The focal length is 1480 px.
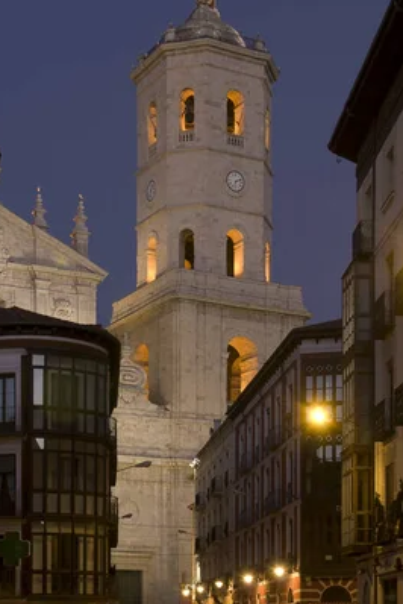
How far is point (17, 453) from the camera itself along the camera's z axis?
176ft

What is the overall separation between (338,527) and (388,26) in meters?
29.1

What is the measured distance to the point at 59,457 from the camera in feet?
177

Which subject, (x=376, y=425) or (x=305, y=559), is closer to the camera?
(x=376, y=425)

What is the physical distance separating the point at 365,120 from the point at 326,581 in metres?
24.3

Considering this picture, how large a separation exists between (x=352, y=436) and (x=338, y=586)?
1987 cm

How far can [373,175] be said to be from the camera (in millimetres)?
46381

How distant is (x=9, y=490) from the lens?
53153mm

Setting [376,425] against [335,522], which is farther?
[335,522]

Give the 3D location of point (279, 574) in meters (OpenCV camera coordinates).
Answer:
(3.61, 12.57, 67.97)

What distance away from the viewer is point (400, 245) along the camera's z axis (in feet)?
137

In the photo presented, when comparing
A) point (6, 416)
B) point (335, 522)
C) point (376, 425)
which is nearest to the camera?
point (376, 425)

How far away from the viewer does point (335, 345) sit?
6532 centimetres

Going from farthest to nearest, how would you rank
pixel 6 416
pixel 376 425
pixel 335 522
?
pixel 335 522, pixel 6 416, pixel 376 425

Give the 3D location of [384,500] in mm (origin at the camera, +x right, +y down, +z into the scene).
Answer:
(5356, 5798, 43174)

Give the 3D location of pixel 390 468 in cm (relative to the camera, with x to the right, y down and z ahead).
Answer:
(544, 478, 4249)

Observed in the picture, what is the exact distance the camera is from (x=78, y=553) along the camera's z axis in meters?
53.7

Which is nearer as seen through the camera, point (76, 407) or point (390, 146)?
point (390, 146)

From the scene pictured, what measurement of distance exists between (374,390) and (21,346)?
1489cm

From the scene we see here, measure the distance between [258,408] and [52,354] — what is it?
25.6 meters

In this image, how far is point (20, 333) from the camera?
53.7 m

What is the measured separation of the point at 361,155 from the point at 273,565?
89.6ft

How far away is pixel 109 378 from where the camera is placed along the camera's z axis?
58733 millimetres
